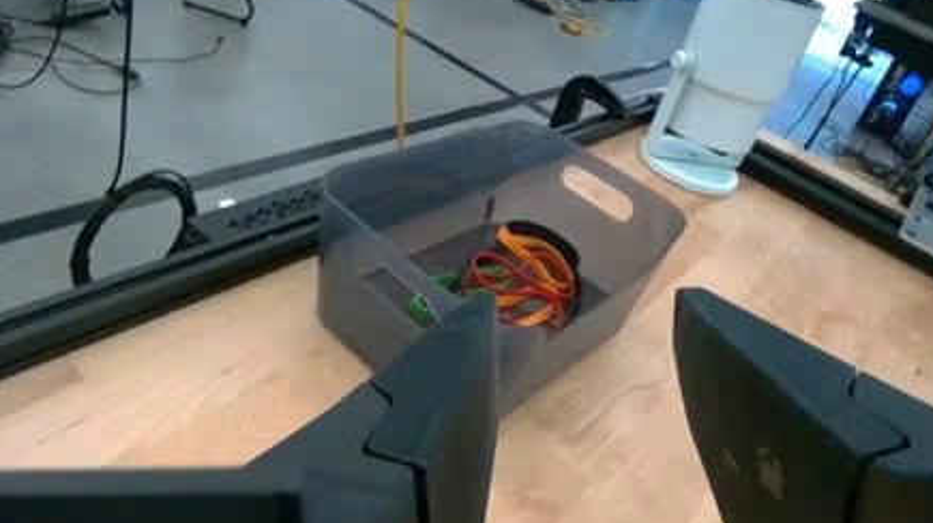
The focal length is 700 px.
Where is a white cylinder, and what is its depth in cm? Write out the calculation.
Location: (758, 20)
Opposite edges: (684, 44), (788, 84)
Size in the image = √((788 - 684)² + (84 - 44)²) = 111 px
Actual size ≈ 9.9 cm
Distance = focal length · actual size / size in the image = 700 · 9.9 / 111 = 62.4 cm
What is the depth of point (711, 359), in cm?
8.9
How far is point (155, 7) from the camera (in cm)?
269.8
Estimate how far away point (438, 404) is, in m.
0.068
